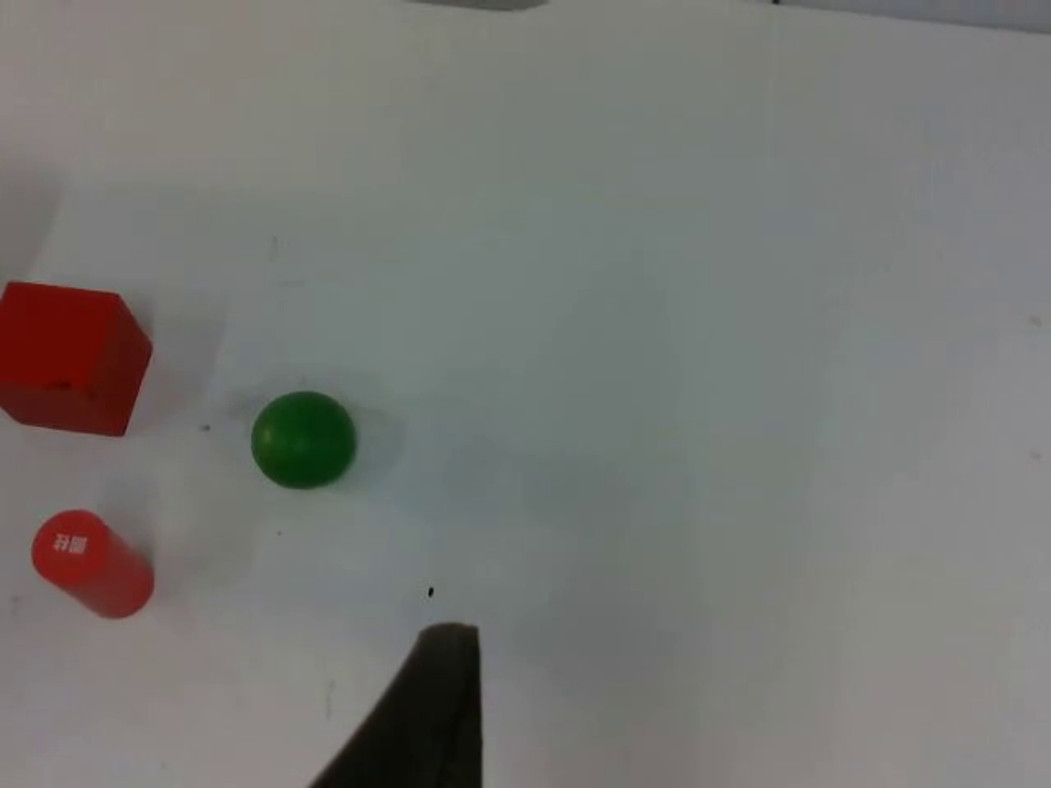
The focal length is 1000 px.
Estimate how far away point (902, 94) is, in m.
0.56
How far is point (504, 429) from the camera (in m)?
0.47
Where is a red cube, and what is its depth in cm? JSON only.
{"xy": [66, 360], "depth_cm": 41.7}
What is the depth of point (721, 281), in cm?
50.5
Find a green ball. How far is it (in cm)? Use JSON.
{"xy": [304, 437], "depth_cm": 41.8}
